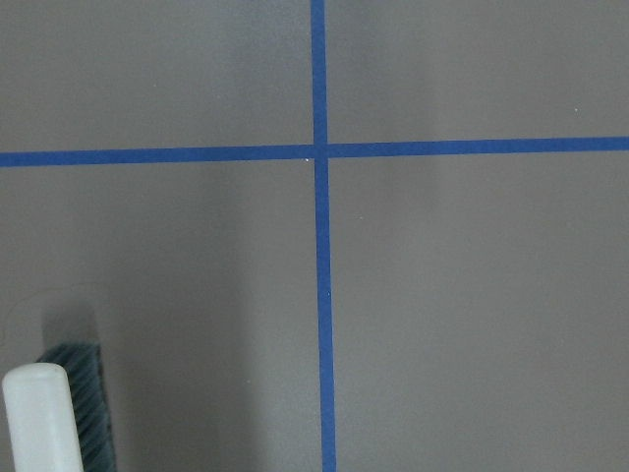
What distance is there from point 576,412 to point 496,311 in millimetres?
97

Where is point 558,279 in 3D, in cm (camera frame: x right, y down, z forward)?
(17.7, 3.3, 33.1)

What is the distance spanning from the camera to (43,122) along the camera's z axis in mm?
317

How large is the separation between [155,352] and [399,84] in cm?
25.8

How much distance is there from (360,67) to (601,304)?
0.807ft

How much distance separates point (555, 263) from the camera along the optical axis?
0.33m

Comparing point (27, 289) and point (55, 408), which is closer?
point (55, 408)

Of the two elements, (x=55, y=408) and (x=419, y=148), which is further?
(x=419, y=148)

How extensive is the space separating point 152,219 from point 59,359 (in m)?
0.11

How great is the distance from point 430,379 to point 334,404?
72 millimetres

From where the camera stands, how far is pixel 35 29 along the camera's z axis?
31.6cm

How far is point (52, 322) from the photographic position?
0.32 metres

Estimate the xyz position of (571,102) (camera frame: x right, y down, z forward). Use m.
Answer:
(0.185, -0.095, 0.328)

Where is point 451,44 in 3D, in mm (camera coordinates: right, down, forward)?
(97, -135, 324)

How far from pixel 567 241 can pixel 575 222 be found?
0.01 meters

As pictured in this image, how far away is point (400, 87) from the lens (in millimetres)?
324

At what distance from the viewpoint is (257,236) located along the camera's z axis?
1.062ft

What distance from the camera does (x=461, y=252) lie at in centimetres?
32.8

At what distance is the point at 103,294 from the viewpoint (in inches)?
12.68

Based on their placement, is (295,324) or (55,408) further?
(295,324)

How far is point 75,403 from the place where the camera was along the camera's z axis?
11.64 inches
